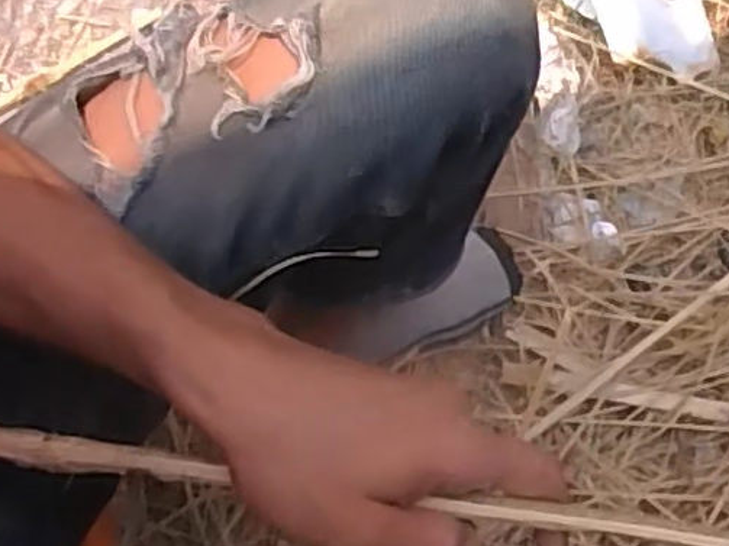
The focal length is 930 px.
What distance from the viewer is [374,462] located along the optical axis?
13.98 inches

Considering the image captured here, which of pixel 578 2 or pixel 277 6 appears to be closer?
pixel 277 6

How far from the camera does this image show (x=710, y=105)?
2.777 ft

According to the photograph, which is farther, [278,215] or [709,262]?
[709,262]

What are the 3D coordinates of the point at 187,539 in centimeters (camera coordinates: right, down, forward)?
(-13.8, 21.1, 80.2)

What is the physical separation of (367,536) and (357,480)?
2.0cm

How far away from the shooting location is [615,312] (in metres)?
0.787

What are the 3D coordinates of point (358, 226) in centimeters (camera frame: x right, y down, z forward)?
(-0.2, -2.3, 45.6)

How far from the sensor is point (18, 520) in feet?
1.718

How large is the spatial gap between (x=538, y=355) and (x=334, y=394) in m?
0.461

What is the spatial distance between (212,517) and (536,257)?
0.344 meters

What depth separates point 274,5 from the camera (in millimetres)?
391

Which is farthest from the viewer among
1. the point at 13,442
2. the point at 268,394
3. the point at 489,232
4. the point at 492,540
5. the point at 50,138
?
the point at 489,232

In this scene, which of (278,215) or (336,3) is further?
(278,215)

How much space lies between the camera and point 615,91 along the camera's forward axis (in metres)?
0.884

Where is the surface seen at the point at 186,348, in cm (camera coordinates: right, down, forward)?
(-6.7, 2.8, 37.4)

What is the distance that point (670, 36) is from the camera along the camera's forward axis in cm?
86.0

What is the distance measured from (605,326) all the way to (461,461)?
480 mm

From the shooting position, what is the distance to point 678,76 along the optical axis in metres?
0.843

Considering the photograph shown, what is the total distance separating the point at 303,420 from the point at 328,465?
20 millimetres

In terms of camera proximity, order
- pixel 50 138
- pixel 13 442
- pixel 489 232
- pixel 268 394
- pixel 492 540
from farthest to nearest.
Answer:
pixel 489 232
pixel 492 540
pixel 50 138
pixel 13 442
pixel 268 394

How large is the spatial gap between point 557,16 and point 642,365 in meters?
0.363

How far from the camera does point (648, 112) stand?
0.877 meters
